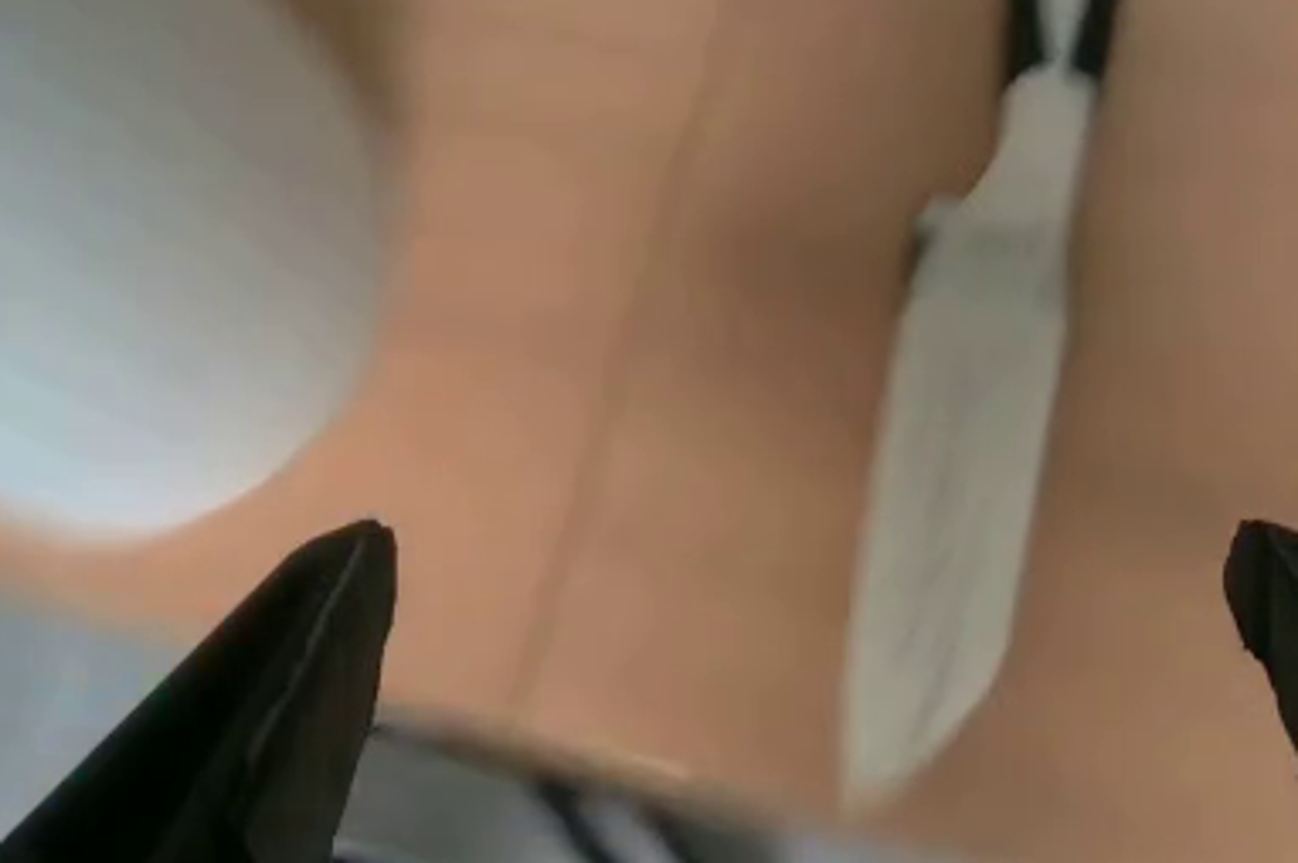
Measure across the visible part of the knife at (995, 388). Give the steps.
Actual size ≈ 4.5 cm
Edge pixels: (890, 369), (1054, 399)
Size in pixels = √((1054 - 890)² + (399 - 369)²) = 167 px
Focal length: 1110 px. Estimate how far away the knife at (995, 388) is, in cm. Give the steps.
Depth = focal length · actual size / size in pixels = 1110 · 4.5 / 167 = 29.9 cm
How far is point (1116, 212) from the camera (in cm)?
29.9
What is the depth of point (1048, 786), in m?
0.28
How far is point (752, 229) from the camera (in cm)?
30.7
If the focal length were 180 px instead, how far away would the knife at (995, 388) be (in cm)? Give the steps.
Depth = focal length · actual size / size in pixels = 180 · 4.5 / 167 = 4.9 cm
